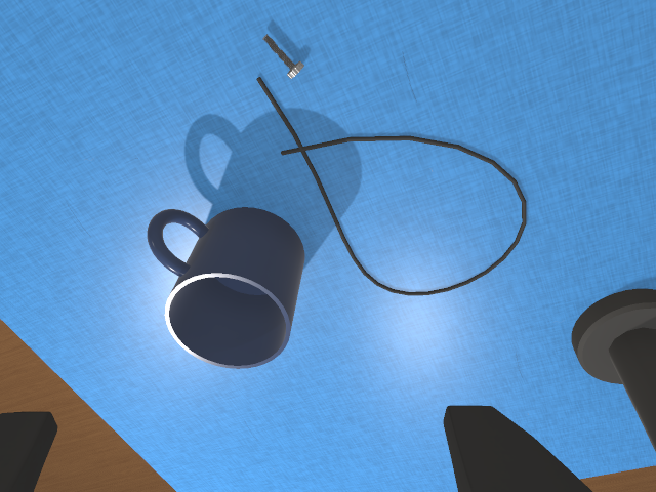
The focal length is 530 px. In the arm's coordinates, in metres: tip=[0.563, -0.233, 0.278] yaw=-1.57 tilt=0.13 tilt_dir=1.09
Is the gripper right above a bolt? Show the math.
Bolt: at (284, 57)
Going straight down, the gripper lands at: (340, 45)
Gap right in the picture: about -0.034 m
Gap up in the picture: about -0.007 m
Picture right, in the arm's axes = (cos(yaw), sin(yaw)) = (cos(-1.57), sin(-1.57)) = (0.001, -1.000)
Picture up, in the arm's axes = (-sin(yaw), cos(yaw)) = (1.000, 0.001)
Move = gap right * picture right + gap up * picture up = -0.034 * (0.001, -1.000) + (-0.007) * (1.000, 0.001) = (-0.007, 0.034) m
Goal = tip + move = (0.563, -0.233) + (-0.007, 0.034) = (0.556, -0.199) m
Distance to move = sqrt((-0.007)^2 + 0.034^2) = 0.035 m
Lined up (within 0.02 m)? 0.035 >= 0.02, so no
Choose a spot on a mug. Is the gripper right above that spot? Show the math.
Mug: at (229, 304)
Going straight down, the gripper lands at: (340, 45)
Gap right in the picture: about -0.082 m
Gap up in the picture: about -0.199 m
Picture right, in the arm's axes = (cos(yaw), sin(yaw)) = (cos(-1.57), sin(-1.57)) = (0.001, -1.000)
Picture up, in the arm's axes = (-sin(yaw), cos(yaw)) = (1.000, 0.001)
Move = gap right * picture right + gap up * picture up = -0.082 * (0.001, -1.000) + (-0.199) * (1.000, 0.001) = (-0.199, 0.082) m
Goal = tip + move = (0.563, -0.233) + (-0.199, 0.082) = (0.364, -0.151) m
Distance to move = sqrt((-0.199)^2 + 0.082^2) = 0.215 m
Lined up (within 0.02 m)? 0.215 >= 0.02, so no
